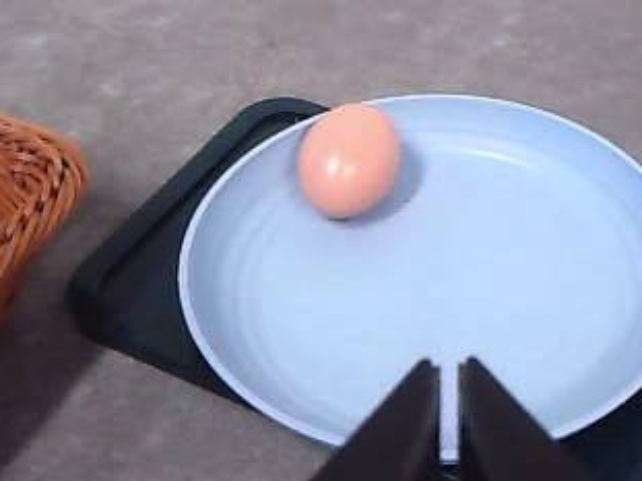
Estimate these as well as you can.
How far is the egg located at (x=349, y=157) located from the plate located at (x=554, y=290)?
101 millimeters
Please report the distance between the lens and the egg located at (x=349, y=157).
393 millimeters
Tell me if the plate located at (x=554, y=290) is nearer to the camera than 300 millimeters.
No
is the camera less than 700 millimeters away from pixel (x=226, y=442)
Yes
